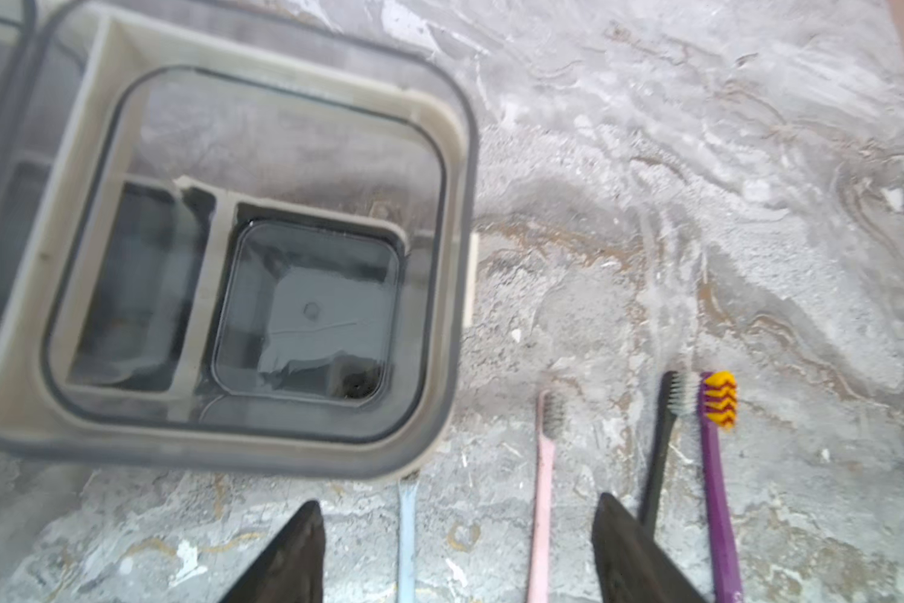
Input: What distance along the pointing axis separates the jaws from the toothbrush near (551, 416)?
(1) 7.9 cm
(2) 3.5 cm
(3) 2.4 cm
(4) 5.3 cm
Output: (1)
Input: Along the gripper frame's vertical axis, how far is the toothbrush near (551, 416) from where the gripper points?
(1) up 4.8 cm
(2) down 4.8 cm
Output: (2)
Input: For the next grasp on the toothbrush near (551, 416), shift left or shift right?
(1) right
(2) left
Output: (1)
